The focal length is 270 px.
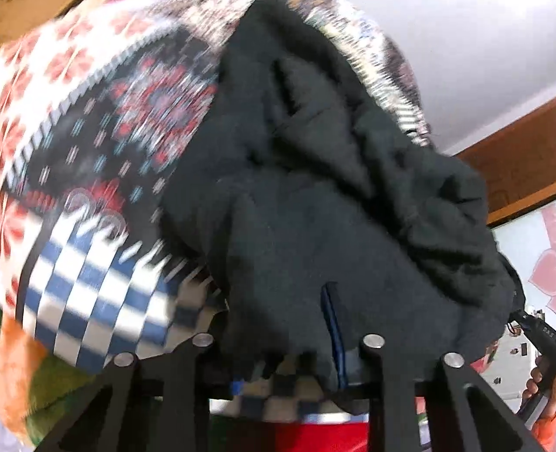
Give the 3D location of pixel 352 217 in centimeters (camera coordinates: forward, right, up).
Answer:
(20.9, 6.0, 0.7)

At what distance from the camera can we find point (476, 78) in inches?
50.23

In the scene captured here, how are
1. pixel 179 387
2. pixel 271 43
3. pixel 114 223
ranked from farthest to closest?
pixel 271 43, pixel 114 223, pixel 179 387

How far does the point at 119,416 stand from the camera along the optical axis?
45 millimetres

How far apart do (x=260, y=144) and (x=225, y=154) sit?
0.037 metres

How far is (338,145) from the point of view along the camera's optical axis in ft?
0.720

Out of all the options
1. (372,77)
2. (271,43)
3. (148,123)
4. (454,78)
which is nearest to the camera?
(148,123)

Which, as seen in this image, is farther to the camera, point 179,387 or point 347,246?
point 347,246

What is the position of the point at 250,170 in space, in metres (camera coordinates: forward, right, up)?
(0.198, -0.021, 0.042)

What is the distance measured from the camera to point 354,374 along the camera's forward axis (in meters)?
0.069

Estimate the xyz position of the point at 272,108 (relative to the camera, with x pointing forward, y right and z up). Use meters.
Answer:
(0.221, -0.005, 0.104)

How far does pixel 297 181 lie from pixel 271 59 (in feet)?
0.501

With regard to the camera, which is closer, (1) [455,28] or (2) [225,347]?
(2) [225,347]

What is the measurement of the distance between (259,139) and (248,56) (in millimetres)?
108

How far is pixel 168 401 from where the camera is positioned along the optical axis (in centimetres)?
5.3

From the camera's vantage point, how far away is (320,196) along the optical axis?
205mm

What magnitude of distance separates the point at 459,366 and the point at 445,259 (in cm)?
16.9

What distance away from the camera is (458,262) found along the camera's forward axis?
197 millimetres

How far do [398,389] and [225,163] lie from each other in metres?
0.167

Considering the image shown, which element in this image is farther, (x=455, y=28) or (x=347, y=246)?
(x=455, y=28)

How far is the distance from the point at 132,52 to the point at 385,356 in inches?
10.13

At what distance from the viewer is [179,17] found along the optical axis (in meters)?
0.232

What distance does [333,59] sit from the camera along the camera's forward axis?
0.270 meters
